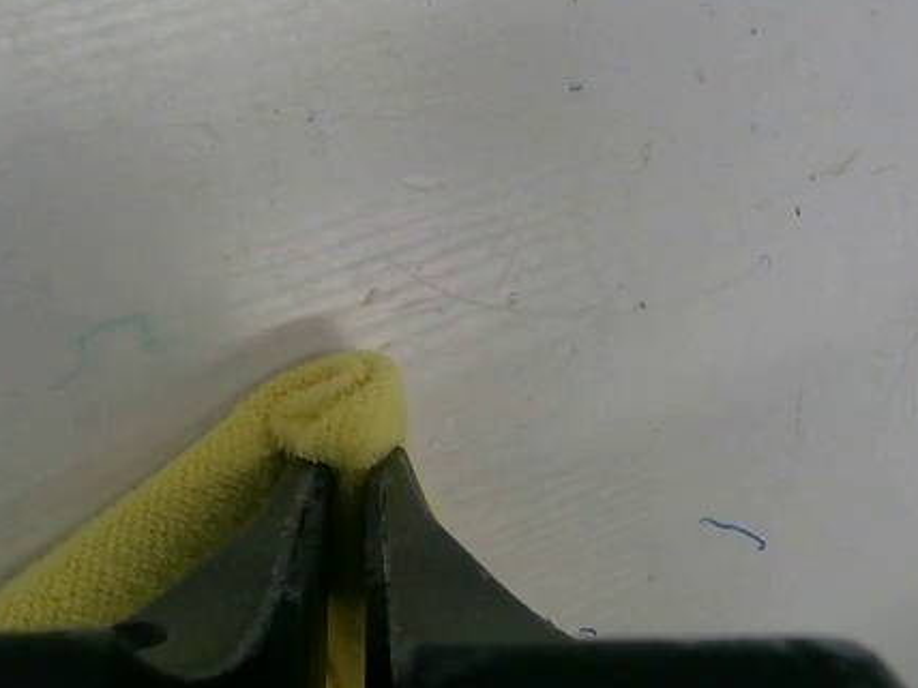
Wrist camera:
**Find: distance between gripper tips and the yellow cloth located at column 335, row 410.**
11 mm

